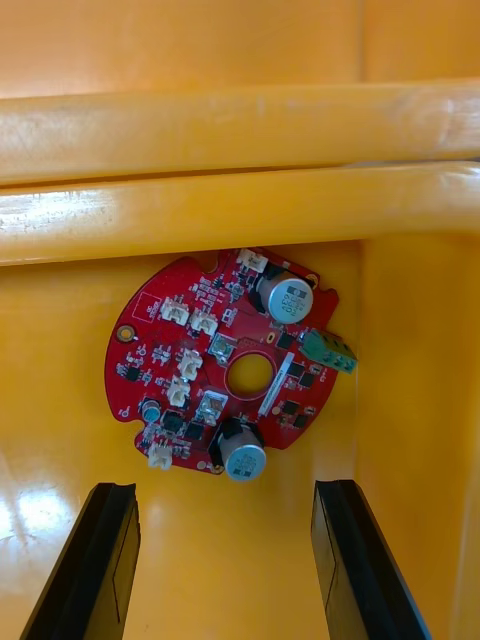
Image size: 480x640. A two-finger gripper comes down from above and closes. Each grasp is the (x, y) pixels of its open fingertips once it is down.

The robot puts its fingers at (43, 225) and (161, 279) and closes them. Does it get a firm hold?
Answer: No

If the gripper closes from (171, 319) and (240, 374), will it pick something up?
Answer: No

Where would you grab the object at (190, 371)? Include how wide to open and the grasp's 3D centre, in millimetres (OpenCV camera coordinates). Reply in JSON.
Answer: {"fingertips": [[145, 364], [218, 384]], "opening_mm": 28, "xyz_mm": [-17, 23, 142]}

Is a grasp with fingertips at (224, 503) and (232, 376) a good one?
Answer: Yes

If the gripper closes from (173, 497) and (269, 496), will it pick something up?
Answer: No

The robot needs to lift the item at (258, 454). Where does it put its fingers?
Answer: [[225, 381], [242, 497]]

